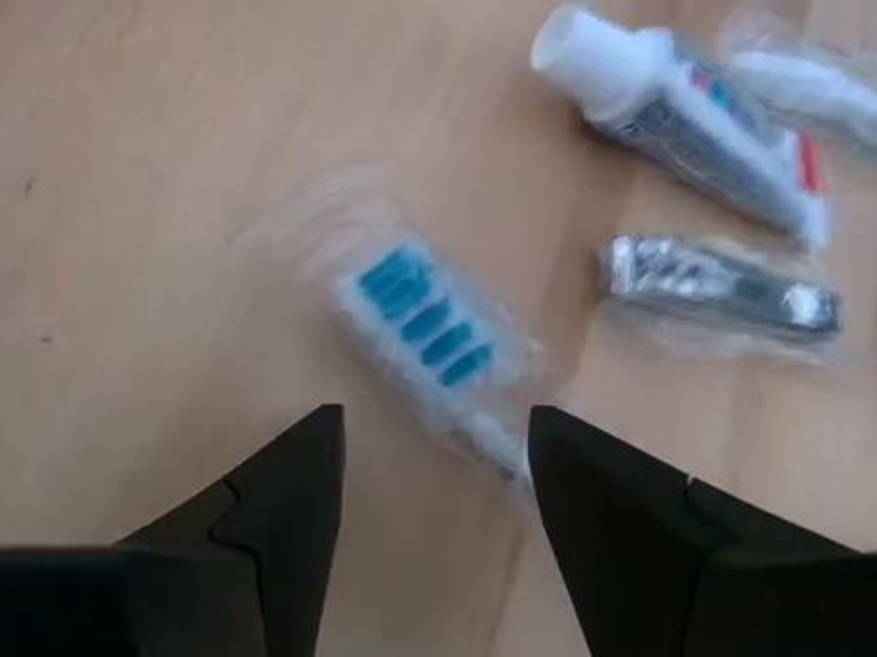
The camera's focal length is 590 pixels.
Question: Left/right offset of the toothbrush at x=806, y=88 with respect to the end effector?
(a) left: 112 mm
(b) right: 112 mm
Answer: b

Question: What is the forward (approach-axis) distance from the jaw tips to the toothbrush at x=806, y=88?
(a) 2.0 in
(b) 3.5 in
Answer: b

